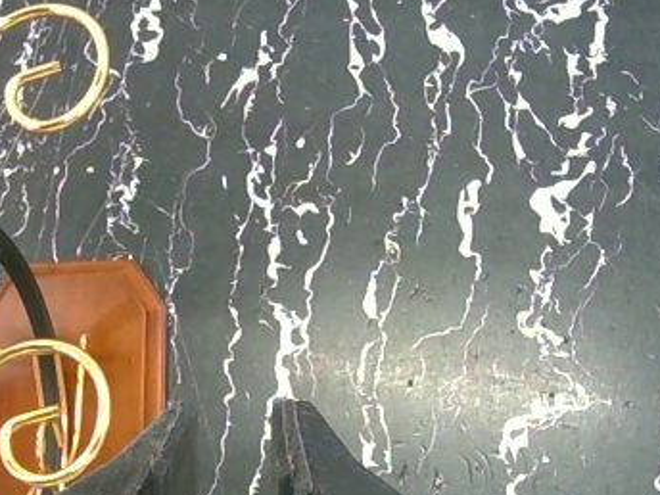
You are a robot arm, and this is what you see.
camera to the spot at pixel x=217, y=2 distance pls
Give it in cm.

around 57 centimetres

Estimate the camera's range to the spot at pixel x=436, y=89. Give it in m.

around 0.54 metres

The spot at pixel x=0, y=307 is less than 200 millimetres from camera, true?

no

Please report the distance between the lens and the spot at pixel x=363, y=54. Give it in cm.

around 55 centimetres

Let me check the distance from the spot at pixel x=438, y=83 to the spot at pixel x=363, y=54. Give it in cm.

around 6 centimetres

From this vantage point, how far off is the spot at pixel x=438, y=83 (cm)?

around 54 centimetres

